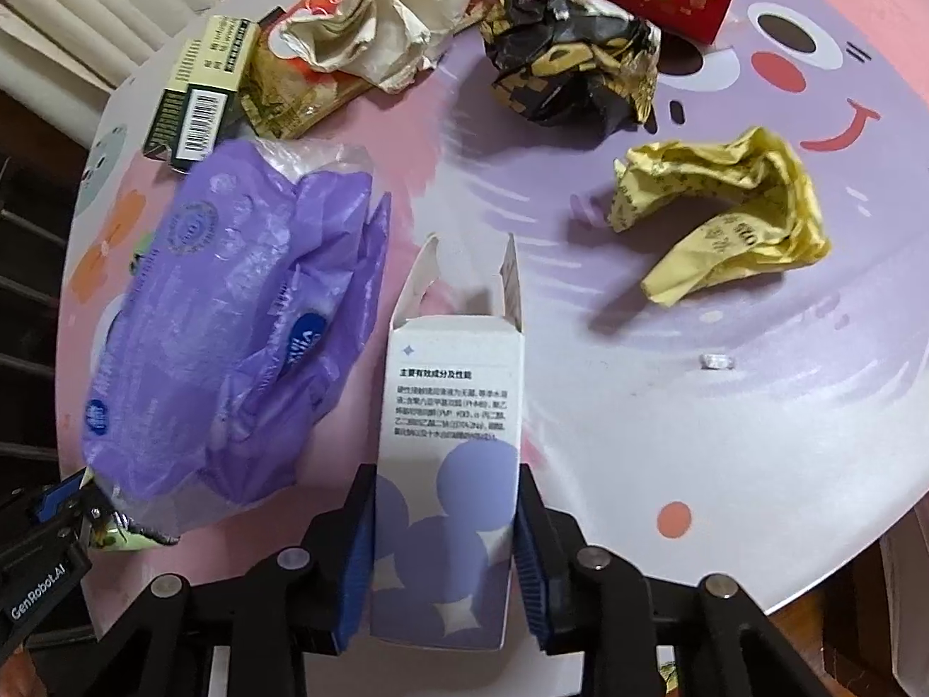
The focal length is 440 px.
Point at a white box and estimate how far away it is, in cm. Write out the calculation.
Pixel: (455, 371)
Edges: (380, 437), (519, 445)
Size in pixels = sqrt((519 - 380)**2 + (445 - 437)**2) = 139 px
Actual size ~ 3.6 cm
Depth = focal length * actual size / size in pixels = 440 * 3.6 / 139 = 11.4 cm
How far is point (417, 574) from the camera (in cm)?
10.5
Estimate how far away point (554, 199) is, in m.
0.18
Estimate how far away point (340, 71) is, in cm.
21.2
